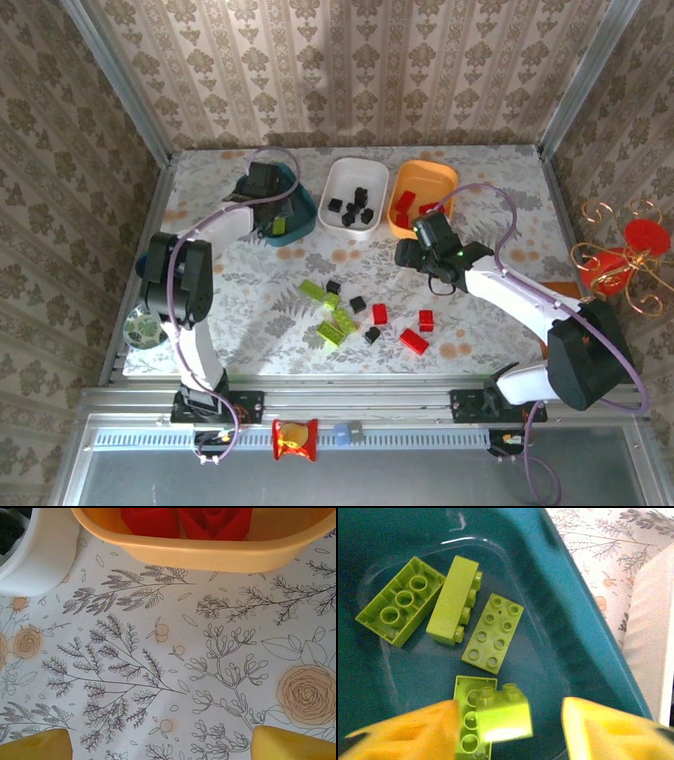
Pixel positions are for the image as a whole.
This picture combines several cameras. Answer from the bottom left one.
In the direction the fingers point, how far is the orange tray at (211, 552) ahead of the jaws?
~2.8 in.
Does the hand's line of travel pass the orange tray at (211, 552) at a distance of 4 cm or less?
No.
